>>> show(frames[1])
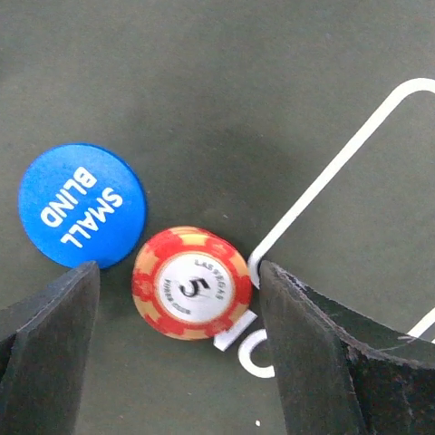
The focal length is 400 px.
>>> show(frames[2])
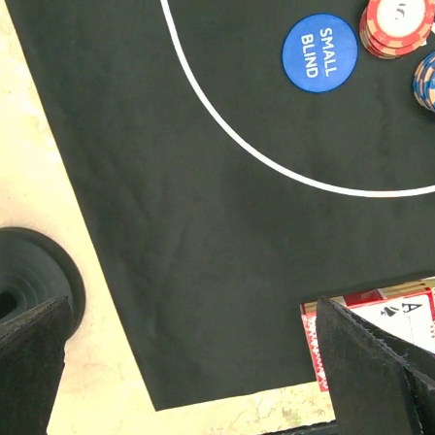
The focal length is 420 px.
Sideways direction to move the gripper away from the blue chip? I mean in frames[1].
Right.
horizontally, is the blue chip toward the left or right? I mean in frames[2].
Right.
